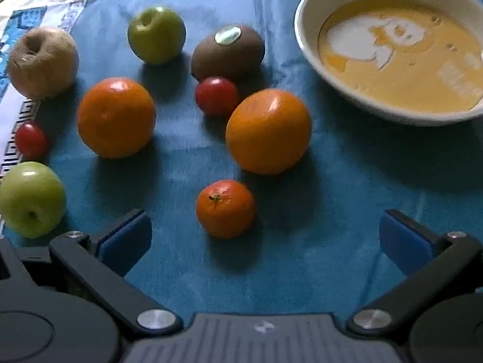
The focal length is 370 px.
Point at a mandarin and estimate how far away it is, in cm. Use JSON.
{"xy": [226, 208], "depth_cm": 21.7}
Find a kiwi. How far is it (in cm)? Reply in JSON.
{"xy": [229, 53], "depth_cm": 29.0}
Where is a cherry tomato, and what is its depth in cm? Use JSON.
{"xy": [216, 96], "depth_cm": 27.8}
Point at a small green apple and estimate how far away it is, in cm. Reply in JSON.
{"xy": [156, 35], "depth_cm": 30.6}
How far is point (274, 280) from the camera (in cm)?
21.0
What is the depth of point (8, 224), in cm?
21.3
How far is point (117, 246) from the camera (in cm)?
10.0
